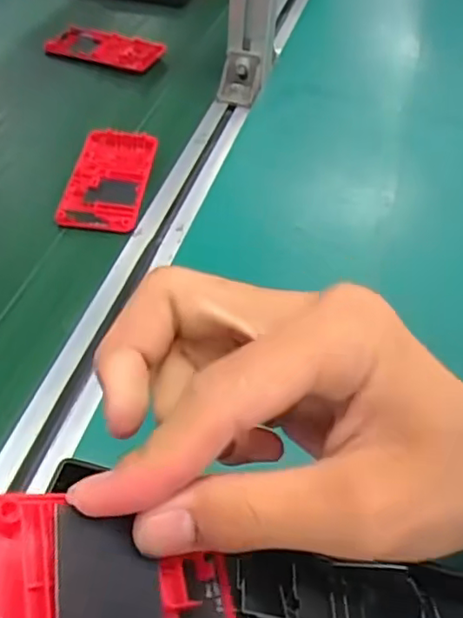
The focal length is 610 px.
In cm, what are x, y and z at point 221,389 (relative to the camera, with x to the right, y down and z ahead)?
(-0.2, 2.1, 16.0)

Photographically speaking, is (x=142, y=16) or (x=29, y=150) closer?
(x=29, y=150)

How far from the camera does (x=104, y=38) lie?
0.673 meters

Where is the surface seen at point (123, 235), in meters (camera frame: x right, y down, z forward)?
(-0.084, -0.057, 0.473)

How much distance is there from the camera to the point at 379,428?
173 millimetres

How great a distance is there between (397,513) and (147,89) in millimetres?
560

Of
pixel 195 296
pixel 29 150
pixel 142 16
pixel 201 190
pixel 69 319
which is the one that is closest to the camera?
pixel 195 296

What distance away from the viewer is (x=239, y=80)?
62.5cm

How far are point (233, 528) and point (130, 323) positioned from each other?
2.70 inches

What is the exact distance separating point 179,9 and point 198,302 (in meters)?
0.681

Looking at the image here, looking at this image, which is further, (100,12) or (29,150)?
(100,12)

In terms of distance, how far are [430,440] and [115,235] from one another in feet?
1.139

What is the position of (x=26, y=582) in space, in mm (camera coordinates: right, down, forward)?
(-50, 67, 148)

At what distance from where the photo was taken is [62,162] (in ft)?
2.069

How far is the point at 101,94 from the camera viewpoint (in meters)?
0.624

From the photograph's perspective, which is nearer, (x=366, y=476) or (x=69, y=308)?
(x=366, y=476)

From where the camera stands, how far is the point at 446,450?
17.2 centimetres

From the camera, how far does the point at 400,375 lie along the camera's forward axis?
0.170 meters

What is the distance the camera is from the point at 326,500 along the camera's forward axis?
0.165m

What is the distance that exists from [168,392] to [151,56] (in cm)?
53.9

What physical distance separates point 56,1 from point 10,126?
0.292m

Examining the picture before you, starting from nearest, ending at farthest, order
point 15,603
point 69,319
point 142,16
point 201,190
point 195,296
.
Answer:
1. point 15,603
2. point 195,296
3. point 69,319
4. point 201,190
5. point 142,16

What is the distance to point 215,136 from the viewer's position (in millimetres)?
577
